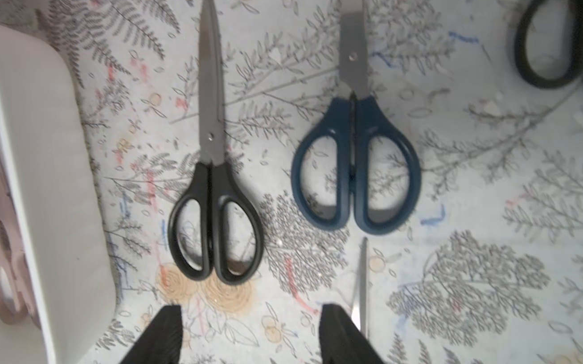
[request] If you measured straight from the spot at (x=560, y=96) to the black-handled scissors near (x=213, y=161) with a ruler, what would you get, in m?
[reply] 0.181 m
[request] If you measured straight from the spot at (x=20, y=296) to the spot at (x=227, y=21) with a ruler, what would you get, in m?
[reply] 0.278 m
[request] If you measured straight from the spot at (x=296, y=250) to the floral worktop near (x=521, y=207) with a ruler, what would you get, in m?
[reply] 0.119 m
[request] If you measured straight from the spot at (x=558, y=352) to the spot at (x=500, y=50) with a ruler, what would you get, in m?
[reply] 0.145 m
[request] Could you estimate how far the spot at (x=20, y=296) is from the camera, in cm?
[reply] 24.0 cm
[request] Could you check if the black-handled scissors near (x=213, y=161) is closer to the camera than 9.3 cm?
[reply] no
